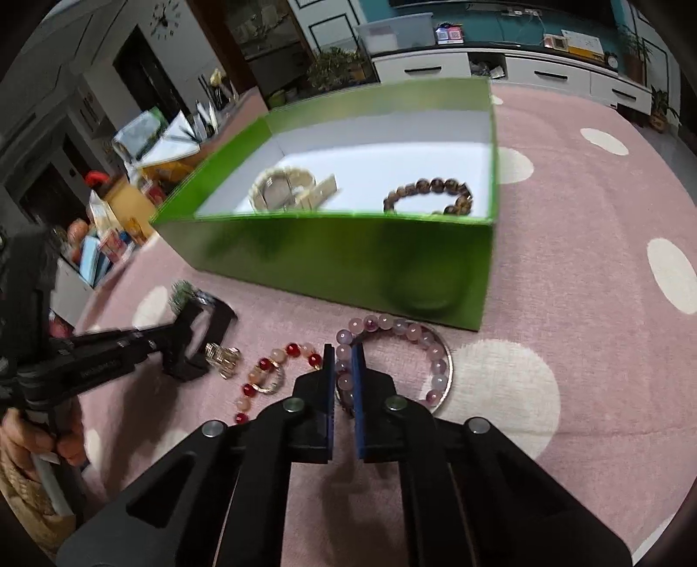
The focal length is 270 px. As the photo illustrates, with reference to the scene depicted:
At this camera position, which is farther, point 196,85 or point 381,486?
point 196,85

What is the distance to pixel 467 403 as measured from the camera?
10.8 centimetres

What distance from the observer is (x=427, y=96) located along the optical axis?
20.2cm

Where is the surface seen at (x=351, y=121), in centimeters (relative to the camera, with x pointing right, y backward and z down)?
(0.8, -26.1, -18.0)

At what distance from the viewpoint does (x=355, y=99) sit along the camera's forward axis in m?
0.234

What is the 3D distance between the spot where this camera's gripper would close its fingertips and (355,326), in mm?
19

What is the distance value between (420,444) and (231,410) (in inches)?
5.14

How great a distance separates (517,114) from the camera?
0.244 m

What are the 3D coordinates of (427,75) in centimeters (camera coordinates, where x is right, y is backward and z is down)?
(51.0, -123.9, -128.7)

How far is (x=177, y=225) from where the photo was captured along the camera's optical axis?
0.173 m

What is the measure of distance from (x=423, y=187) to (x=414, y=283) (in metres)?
0.115

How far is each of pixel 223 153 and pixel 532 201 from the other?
314 millimetres

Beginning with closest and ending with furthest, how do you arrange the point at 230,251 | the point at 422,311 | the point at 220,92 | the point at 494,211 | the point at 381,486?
the point at 494,211, the point at 381,486, the point at 422,311, the point at 230,251, the point at 220,92

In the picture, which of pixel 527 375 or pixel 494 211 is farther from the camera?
pixel 527 375

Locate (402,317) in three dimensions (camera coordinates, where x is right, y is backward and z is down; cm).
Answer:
(3.2, -14.4, 1.9)

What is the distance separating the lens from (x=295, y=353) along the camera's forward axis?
152 millimetres

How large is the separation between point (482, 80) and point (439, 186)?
0.118 meters

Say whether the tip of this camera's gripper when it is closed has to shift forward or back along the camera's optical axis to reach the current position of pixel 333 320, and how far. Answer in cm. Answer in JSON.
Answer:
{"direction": "forward", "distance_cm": 3.3}

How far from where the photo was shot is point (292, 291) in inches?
7.36

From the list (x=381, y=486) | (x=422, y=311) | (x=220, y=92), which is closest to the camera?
(x=381, y=486)

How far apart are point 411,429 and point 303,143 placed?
33.8cm

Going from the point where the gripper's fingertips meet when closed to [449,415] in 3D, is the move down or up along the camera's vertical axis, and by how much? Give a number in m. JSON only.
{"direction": "down", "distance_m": 0.025}

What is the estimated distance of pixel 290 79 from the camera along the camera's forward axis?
2716 millimetres

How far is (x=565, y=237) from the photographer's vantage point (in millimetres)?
134

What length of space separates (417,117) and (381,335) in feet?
0.715

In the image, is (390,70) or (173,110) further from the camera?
(173,110)

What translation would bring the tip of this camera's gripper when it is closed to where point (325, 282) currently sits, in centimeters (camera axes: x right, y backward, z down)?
(-1.2, -1.9, -3.7)
